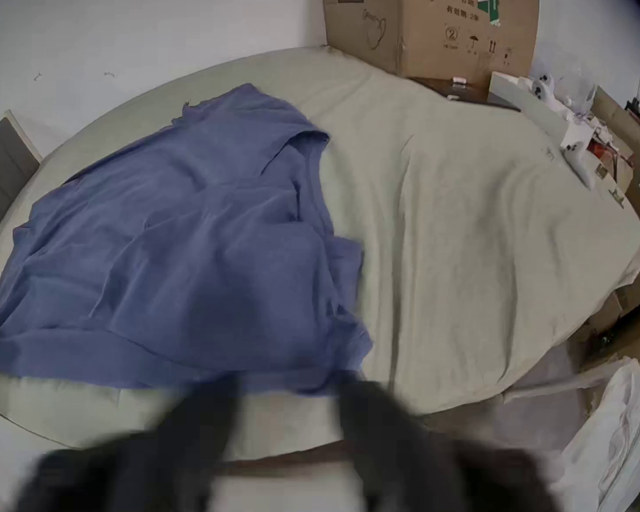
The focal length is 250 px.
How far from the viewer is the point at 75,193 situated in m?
0.30

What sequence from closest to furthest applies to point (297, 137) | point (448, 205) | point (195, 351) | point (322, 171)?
1. point (195, 351)
2. point (448, 205)
3. point (322, 171)
4. point (297, 137)

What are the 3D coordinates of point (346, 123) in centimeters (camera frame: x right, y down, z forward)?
(4.3, -19.4, 33.5)

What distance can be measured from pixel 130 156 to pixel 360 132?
401mm

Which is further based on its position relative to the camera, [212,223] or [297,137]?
[297,137]

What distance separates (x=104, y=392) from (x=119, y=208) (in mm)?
235

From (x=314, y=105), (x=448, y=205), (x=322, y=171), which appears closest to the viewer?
(x=448, y=205)

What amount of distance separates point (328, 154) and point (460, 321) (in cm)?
22.9

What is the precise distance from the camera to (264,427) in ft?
0.44

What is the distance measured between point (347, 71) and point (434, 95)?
0.22 metres

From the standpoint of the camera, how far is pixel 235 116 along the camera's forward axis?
1.192ft

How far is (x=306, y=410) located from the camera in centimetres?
14.1

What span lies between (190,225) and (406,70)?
2.045 feet

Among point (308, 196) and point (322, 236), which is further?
point (308, 196)

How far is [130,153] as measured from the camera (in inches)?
13.79

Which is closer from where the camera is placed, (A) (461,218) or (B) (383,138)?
(A) (461,218)

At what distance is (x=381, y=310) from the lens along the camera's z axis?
0.579 ft

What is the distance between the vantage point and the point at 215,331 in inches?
7.11

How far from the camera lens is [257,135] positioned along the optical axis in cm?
31.1

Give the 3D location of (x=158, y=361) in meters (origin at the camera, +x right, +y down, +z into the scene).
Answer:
(-0.136, 0.090, 0.169)

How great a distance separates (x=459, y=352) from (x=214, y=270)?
20.8cm

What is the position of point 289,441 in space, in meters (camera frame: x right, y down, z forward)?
(-0.016, 0.119, 0.129)

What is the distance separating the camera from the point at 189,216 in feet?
0.80
